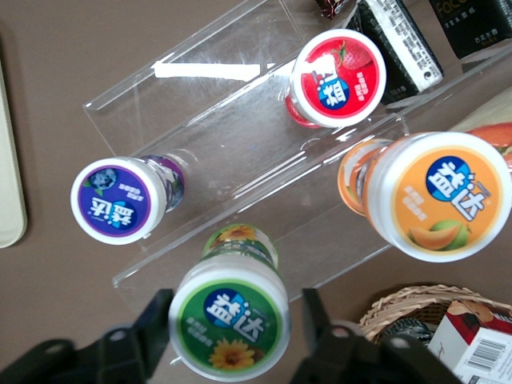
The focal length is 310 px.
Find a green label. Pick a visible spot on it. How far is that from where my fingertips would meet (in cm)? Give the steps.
Where the fingertips would meet: pixel (240, 298), depth ≈ 15.5 cm
Green label: pixel (230, 326), depth ≈ 13.4 cm
Forward = object depth - fingertip depth = 13.4 - 15.5 = -2.1 cm
Right of the fingertips ≈ -0.3 cm
Down from the fingertips ≈ 0.5 cm
Total distance = √(forward² + right² + down²) = √((-2.1)² + (-0.3)² + 0.5²) = 2.2 cm
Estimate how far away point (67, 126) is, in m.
0.350
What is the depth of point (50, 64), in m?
0.341
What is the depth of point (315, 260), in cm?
22.1
